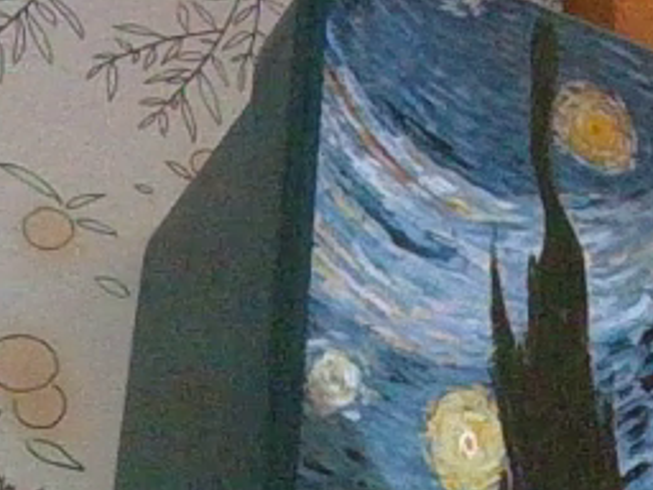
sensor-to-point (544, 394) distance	0.107 metres.
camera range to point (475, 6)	0.124 metres.
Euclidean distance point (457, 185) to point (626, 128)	0.030 metres.
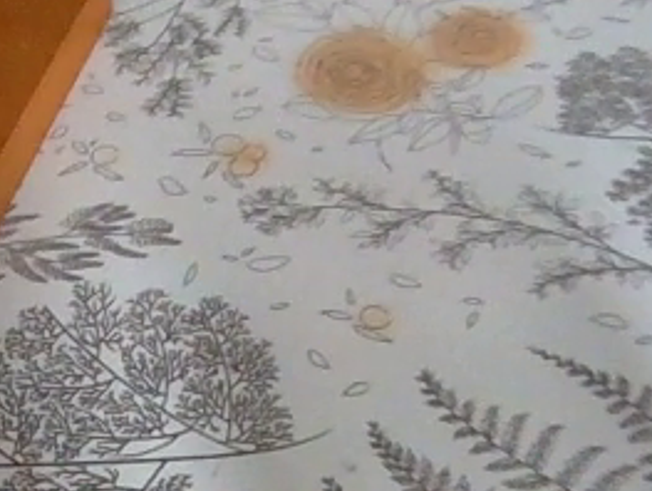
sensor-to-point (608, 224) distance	0.279 metres.
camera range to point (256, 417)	0.234 metres.
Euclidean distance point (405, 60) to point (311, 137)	0.047 metres.
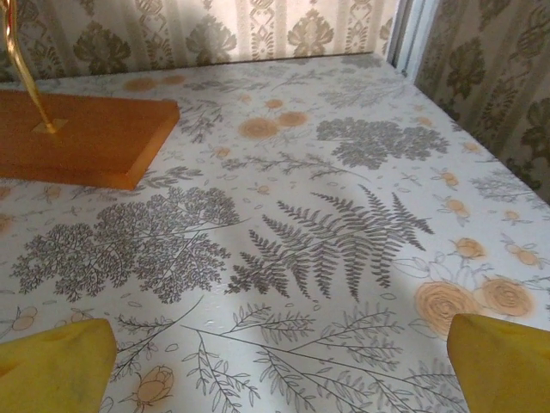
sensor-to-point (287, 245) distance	0.240 metres.
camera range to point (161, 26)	0.431 metres.
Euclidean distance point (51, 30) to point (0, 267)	0.327 metres.
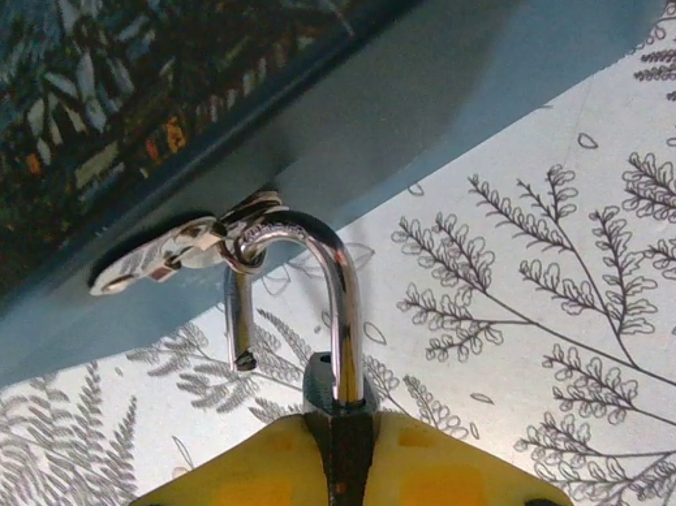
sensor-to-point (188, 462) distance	0.156 metres.
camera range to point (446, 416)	0.120 metres.
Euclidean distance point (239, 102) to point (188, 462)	0.129 metres.
